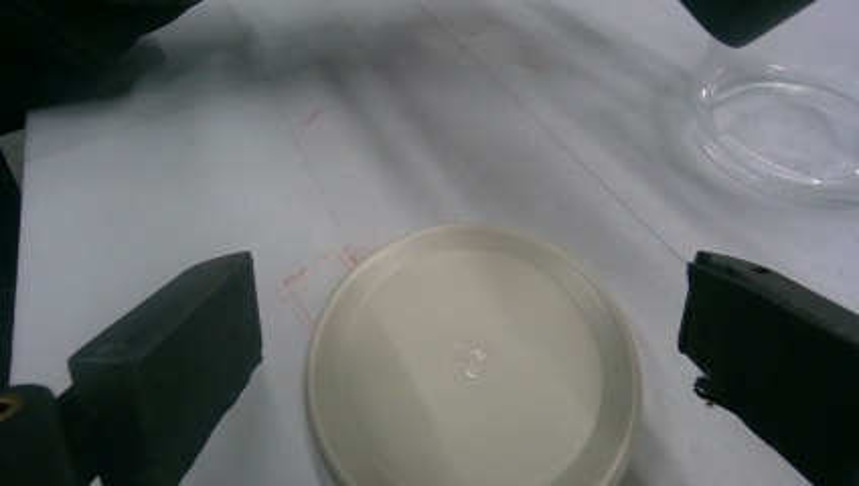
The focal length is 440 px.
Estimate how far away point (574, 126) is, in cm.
18.0
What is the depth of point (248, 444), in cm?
11.7
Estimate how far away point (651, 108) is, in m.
0.183
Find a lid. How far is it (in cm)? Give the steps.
Position in the image: (475, 379)
Endpoints: (310, 355), (635, 355)
Size in pixels = 635 - 310 = 325 px
Physical size ≈ 7.8 cm
Distance from the camera = focal length · physical size / size in pixels = 440 · 7.8 / 325 = 10.6 cm
